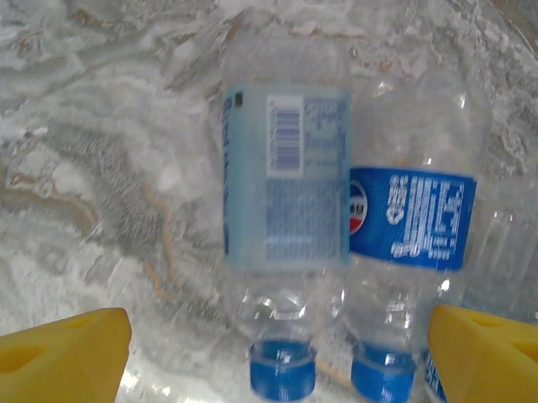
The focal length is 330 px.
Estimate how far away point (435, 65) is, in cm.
19.9
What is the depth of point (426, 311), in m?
0.15
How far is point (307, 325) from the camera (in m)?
0.15
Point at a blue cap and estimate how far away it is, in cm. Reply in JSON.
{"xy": [282, 364], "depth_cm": 14.9}
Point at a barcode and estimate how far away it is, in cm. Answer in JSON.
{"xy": [284, 109], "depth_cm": 12.9}
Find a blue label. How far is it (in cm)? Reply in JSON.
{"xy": [409, 218], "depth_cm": 13.9}
